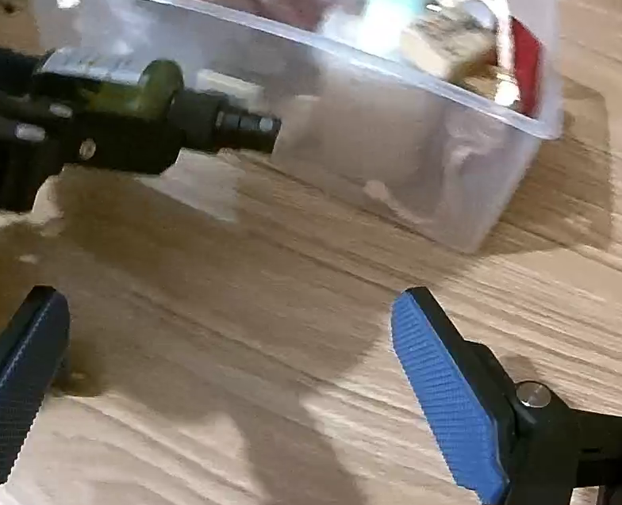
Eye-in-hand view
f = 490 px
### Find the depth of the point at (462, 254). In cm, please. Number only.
20.7

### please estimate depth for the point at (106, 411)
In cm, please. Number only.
14.7

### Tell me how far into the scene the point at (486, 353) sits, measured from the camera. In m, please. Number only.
0.095

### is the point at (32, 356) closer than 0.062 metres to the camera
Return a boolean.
False

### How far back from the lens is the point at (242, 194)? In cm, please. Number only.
21.5

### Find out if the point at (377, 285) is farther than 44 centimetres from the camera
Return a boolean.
False

